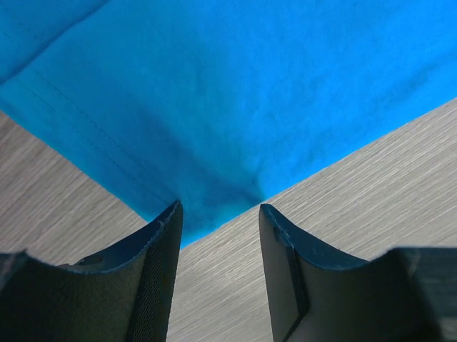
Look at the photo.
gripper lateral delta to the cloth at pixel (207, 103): 0.006 m left
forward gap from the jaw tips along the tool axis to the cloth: 0.019 m
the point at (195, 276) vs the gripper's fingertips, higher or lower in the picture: lower
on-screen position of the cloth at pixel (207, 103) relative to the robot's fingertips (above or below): above
